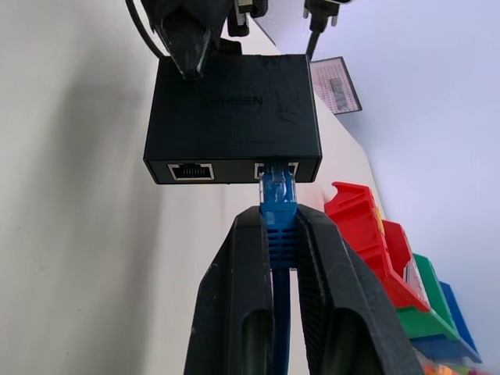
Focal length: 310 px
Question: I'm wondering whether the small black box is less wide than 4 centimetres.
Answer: No

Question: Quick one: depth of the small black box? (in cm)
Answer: 11.2 centimetres

